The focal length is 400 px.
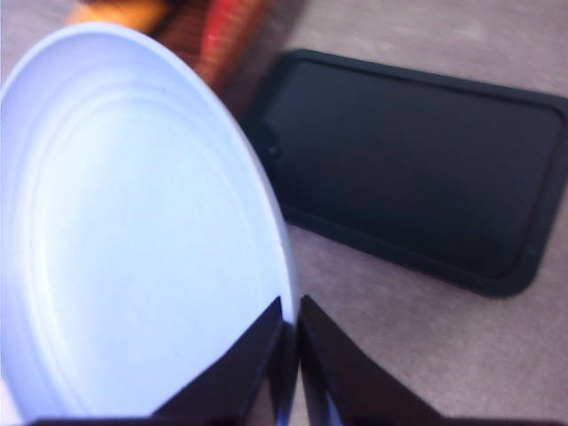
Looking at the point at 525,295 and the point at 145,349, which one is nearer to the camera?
the point at 145,349

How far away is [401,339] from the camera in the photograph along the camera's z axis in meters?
0.280

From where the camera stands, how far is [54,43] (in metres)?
0.155

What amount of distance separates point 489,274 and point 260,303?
20.1 cm

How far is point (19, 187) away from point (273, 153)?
0.660 feet

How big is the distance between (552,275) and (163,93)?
0.265m

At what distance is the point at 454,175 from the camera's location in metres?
0.307

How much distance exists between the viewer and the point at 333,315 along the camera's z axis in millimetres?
299

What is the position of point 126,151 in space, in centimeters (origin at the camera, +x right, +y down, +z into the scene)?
(-7.2, -2.7, 17.6)

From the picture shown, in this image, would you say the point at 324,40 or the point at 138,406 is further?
the point at 324,40

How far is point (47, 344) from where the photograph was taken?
207 millimetres

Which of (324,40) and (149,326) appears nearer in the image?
(149,326)

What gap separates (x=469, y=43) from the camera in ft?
1.142

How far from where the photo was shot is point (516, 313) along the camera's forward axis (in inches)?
10.48

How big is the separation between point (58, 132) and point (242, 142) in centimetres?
13.2

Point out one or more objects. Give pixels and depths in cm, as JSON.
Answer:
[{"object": "light-blue plate", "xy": [133, 231], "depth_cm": 17.9}]

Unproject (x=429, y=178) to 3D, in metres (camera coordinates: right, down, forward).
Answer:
(0.108, -0.026, 0.311)

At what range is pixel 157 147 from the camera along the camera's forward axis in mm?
166
